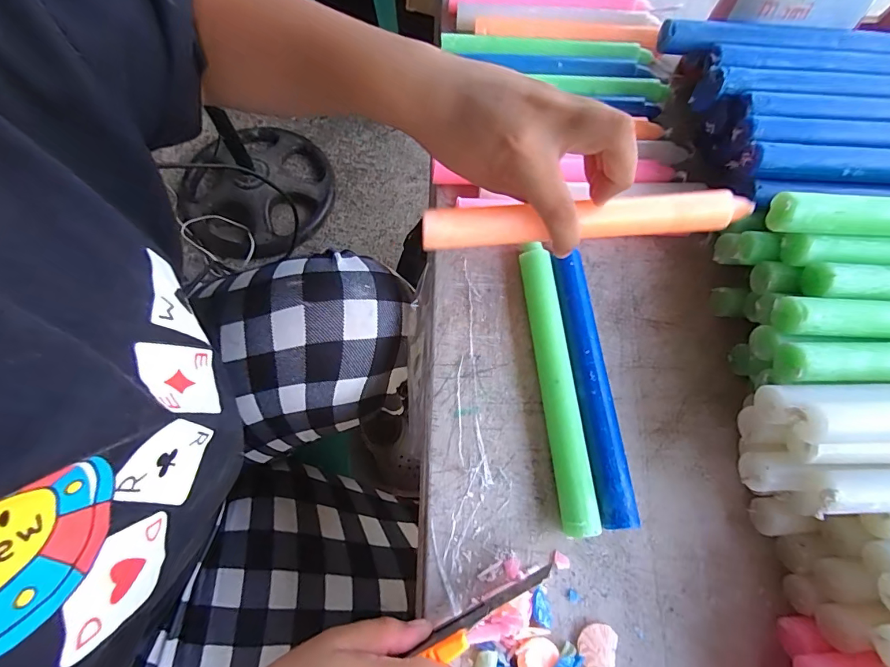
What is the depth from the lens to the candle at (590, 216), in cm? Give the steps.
Edges: (421, 230), (753, 207)
Physical span across the line of sight ≈ 20.4 cm
Span in pixels = sqrt((753 - 421)^2 + (230 - 207)^2) = 333 px
Focal length ≈ 420 px
Distance = focal length * physical span / span in pixels = 420 * 20.4 / 333 = 25.7 cm
